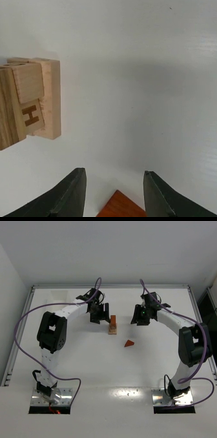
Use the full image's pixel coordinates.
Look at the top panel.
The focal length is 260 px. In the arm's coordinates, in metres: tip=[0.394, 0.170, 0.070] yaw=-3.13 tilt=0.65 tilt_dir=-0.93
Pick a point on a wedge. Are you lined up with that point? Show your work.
Wedge: pixel (119, 215)
Spot straight below the gripper: (152, 135)
Offset right in the picture ≈ -0.022 m
Offset up in the picture ≈ -0.074 m
Picture right, in the arm's axes = (cos(yaw), sin(yaw)) = (cos(-3.13), sin(-3.13)) = (-1.000, -0.012)
Picture up, in the arm's axes = (-sin(yaw), cos(yaw)) = (0.012, -1.000)
Move = offset right × picture right + offset up × picture up = -0.022 × (-1.000, -0.012) + (-0.074) × (0.012, -1.000) = (0.021, 0.074) m
New position = tip + move = (0.394, 0.170) + (0.021, 0.074) = (0.415, 0.244) m
Length of the move = √(0.021² + 0.074²) = 0.077 m
Lined up (within 0.02 m)? 0.077 ≥ 0.02, so no
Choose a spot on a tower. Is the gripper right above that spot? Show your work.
Tower: pixel (3, 111)
Spot straight below the gripper: (152, 135)
Offset right in the picture ≈ -0.101 m
Offset up in the picture ≈ 0.026 m
Picture right, in the arm's axes = (cos(yaw), sin(yaw)) = (cos(-3.13), sin(-3.13)) = (-1.000, -0.012)
Picture up, in the arm's axes = (-sin(yaw), cos(yaw)) = (0.012, -1.000)
Move = offset right × picture right + offset up × picture up = -0.101 × (-1.000, -0.012) + 0.026 × (0.012, -1.000) = (0.101, -0.025) m
New position = tip + move = (0.394, 0.170) + (0.101, -0.025) = (0.495, 0.145) m
Length of the move = √(0.101² + (-0.025)²) = 0.104 m
Lined up (within 0.02 m)? 0.104 ≥ 0.02, so no
